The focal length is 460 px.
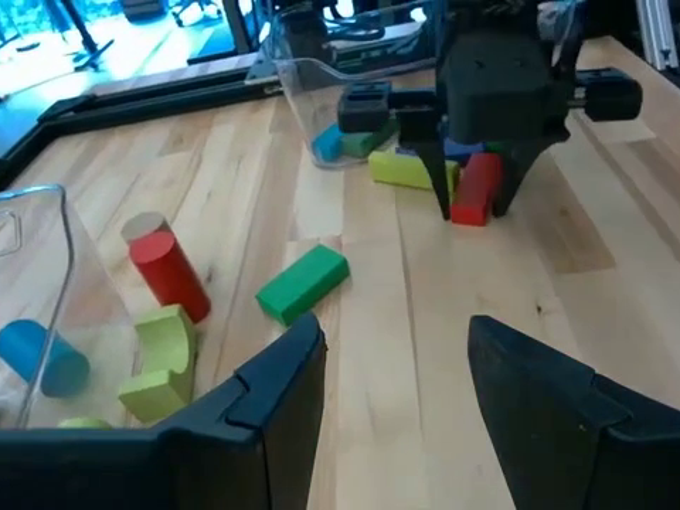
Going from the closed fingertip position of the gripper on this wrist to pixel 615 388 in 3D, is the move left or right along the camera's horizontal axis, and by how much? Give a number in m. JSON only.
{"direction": "right", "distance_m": 0.028}

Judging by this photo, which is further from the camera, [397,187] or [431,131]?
[397,187]

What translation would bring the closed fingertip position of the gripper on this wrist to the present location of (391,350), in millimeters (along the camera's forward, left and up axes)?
(159, -17, -36)

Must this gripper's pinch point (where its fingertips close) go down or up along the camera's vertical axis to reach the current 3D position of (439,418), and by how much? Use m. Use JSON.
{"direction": "down", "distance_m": 0.063}

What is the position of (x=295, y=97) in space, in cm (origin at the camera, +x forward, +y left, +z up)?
(38.5, 3.7, 13.2)

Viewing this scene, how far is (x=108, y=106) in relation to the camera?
0.658 meters

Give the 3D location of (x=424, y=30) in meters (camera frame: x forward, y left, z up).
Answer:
(0.537, -0.099, 0.264)

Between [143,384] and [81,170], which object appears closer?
[143,384]

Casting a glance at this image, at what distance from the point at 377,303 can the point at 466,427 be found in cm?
9.8

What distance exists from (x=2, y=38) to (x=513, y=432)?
519.3 centimetres

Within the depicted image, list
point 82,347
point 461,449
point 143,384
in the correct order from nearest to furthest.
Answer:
point 461,449 → point 143,384 → point 82,347

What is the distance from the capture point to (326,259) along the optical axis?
12.44 inches

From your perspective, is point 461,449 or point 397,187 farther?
point 397,187

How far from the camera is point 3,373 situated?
321 millimetres

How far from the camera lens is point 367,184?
399mm

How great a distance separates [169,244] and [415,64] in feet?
1.284

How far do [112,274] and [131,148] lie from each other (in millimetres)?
239

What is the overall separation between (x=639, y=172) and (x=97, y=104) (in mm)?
668

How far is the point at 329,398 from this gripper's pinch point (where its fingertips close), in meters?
0.157

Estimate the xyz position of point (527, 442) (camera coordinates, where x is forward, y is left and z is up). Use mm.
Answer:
(76, -32, -32)

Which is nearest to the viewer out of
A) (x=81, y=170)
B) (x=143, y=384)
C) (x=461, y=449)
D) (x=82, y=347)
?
(x=461, y=449)

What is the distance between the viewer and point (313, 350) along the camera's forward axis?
8.6 centimetres

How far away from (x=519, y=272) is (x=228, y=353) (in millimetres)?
192

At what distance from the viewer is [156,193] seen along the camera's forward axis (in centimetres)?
46.4

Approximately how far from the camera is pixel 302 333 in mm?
95

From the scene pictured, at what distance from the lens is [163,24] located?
4121mm

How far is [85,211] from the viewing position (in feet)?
1.527
